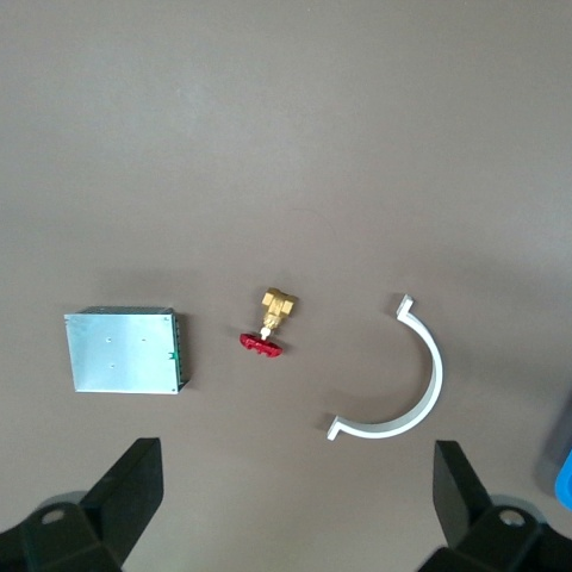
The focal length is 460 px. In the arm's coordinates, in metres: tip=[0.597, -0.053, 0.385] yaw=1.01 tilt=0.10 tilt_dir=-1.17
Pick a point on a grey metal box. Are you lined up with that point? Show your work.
Grey metal box: at (123, 346)
Going straight down, the gripper lands at: (337, 287)
Offset right in the image ≈ -0.251 m
Offset up in the image ≈ -0.062 m
Image right, in the arm's axes = (cos(yaw), sin(yaw)) = (cos(1.01), sin(1.01)) = (0.532, 0.847)
Image up, in the arm's axes = (-sin(yaw), cos(yaw)) = (-0.847, 0.532)
Move = offset right × image right + offset up × image up = -0.251 × (0.532, 0.847) + (-0.062) × (-0.847, 0.532) = (-0.081, -0.246) m
New position = tip + move = (0.597, -0.053) + (-0.081, -0.246) = (0.516, -0.299) m
Length of the move = √((-0.081)² + (-0.246)²) = 0.259 m
Lined up (within 0.02 m)? 0.259 ≥ 0.02, so no
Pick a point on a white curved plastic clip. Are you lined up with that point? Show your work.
White curved plastic clip: at (406, 422)
Going straight down, the gripper lands at: (337, 287)
Offset right in the image ≈ 0.083 m
Offset up in the image ≈ -0.162 m
Image right, in the arm's axes = (cos(yaw), sin(yaw)) = (cos(1.01), sin(1.01)) = (0.532, 0.847)
Image up, in the arm's axes = (-sin(yaw), cos(yaw)) = (-0.847, 0.532)
Move = offset right × image right + offset up × image up = 0.083 × (0.532, 0.847) + (-0.162) × (-0.847, 0.532) = (0.181, -0.016) m
New position = tip + move = (0.597, -0.053) + (0.181, -0.016) = (0.778, -0.069) m
Length of the move = √(0.181² + (-0.016)²) = 0.182 m
Lined up (within 0.02 m)? 0.182 ≥ 0.02, so no
